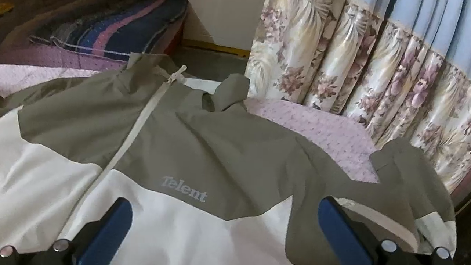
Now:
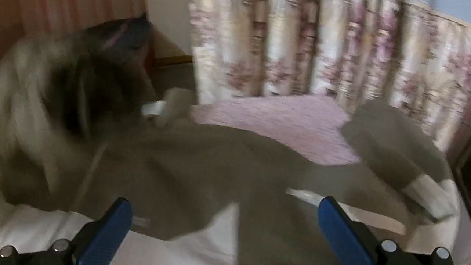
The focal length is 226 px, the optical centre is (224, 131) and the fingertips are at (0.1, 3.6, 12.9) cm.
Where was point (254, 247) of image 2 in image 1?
[302, 240]
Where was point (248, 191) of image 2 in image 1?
[301, 189]
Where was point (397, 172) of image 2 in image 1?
[413, 204]
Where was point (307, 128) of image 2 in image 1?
[342, 146]
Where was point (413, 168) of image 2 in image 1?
[427, 204]
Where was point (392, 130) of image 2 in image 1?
[416, 168]
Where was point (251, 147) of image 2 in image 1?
[305, 151]
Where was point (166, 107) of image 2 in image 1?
[220, 89]
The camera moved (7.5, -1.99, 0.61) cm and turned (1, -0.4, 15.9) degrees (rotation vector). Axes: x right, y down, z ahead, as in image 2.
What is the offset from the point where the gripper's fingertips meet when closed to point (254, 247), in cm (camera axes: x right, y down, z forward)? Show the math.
Match in image 1: (302, 240)
Lens distortion: too large to triangulate
Depth ≈ 18.1 cm
Right of the camera ≈ 2.7 cm
Down from the camera ≈ 10.3 cm
From the fingertips = (right, down, depth) - fingertips = (2.7, 10.3, 18.1) - (0.1, 3.6, 12.9) = (2.6, 6.7, 5.2) cm
Between the fingers? no
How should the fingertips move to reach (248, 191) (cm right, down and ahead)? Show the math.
Match in image 1: (301, 189)
Lens distortion: too large to triangulate
Depth ≈ 21.6 cm
Right of the camera ≈ 2.3 cm
Down from the camera ≈ 5.9 cm
From the fingertips = (right, down, depth) - fingertips = (2.3, 5.9, 21.6) - (0.1, 3.6, 12.9) = (2.2, 2.3, 8.7) cm
Between the fingers? no
